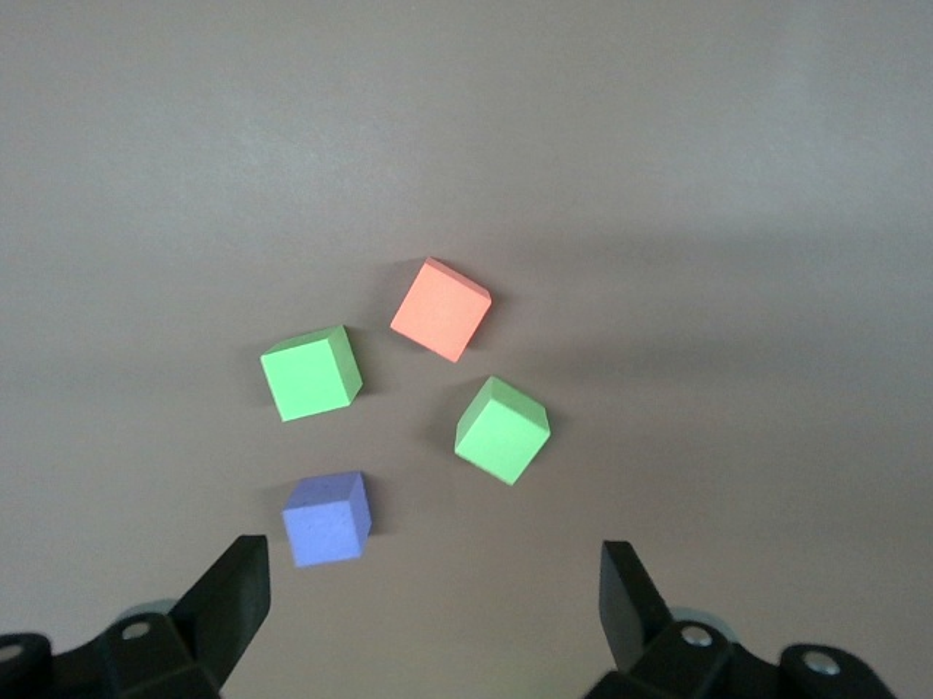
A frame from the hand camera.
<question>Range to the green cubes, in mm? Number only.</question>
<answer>459</answer>
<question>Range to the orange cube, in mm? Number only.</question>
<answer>451</answer>
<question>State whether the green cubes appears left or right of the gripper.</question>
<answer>left</answer>
